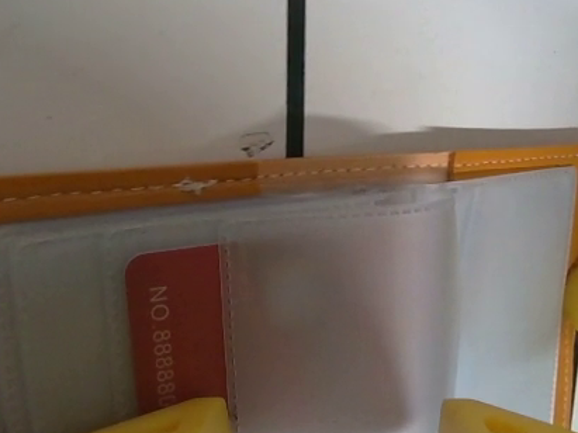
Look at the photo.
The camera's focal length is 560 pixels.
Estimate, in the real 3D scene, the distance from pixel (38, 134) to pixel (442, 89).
Just about 8.0 centimeters.
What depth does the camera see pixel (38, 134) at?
8.3 centimeters from the camera.
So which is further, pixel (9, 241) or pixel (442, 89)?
My answer is pixel (442, 89).
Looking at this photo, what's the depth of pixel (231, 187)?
Roughly 9.7 centimeters from the viewpoint.
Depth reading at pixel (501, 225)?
Looks like 12.7 centimeters.
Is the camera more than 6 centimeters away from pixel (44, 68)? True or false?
true
